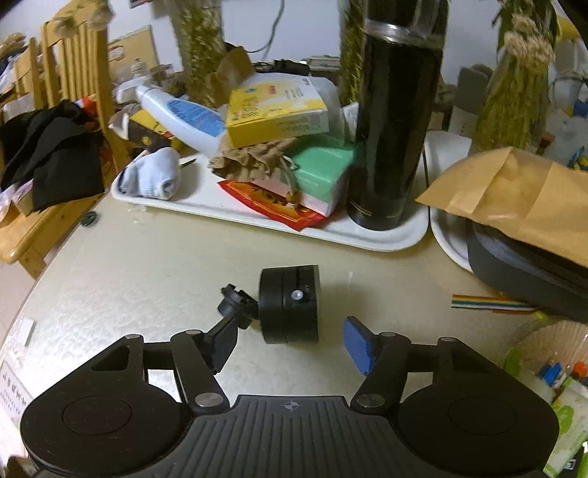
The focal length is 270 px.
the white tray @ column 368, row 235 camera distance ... 0.271 meters
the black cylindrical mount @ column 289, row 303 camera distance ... 0.172 meters
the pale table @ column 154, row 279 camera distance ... 0.258 meters
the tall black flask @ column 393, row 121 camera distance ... 0.191 meters
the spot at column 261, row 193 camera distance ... 0.312 meters
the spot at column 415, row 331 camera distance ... 0.212 meters
